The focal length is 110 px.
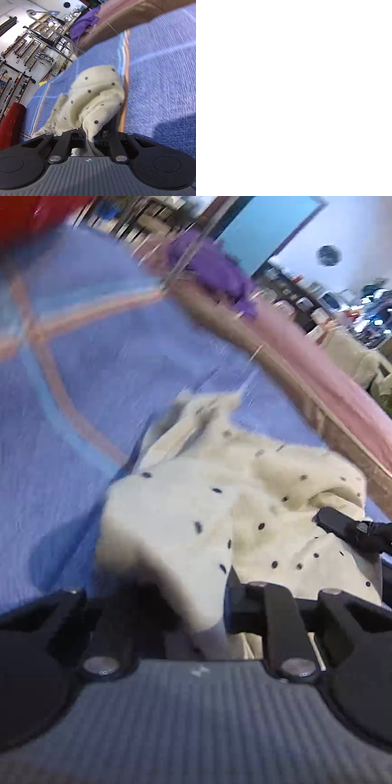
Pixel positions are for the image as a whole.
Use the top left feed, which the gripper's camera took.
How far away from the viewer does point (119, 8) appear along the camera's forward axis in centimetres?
46.8

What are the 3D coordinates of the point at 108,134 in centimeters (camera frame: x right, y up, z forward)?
(0.9, -3.0, 9.0)

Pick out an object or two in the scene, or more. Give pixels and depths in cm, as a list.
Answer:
- red cushion [9,125]: 28.1 cm

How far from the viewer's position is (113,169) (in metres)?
0.048

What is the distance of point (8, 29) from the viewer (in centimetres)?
213.5

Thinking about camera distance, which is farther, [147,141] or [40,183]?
[147,141]

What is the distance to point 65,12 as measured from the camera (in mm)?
3536

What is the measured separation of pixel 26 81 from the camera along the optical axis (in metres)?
2.283

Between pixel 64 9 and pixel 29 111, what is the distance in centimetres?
494.1

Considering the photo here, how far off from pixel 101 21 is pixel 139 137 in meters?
0.663

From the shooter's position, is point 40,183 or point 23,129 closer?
point 40,183

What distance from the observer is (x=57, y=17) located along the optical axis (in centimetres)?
359.6

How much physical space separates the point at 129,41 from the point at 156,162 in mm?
188

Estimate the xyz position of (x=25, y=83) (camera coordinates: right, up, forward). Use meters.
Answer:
(-1.689, 0.352, 2.257)

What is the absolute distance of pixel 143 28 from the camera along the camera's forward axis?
0.530ft

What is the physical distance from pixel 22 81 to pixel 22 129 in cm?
246.7

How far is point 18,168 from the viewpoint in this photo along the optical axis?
37 mm

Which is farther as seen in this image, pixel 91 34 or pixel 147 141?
pixel 91 34
